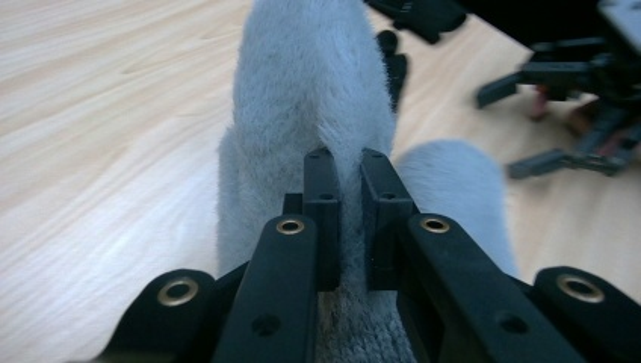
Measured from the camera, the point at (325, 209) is 8.5 cm away.
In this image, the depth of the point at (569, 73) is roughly 27.0 cm.
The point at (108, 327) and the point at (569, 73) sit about 37.4 cm from each other.
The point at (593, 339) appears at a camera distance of 4.9 cm.
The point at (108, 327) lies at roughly 17.5 cm from the camera.
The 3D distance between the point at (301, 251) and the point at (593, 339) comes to 5.0 cm.
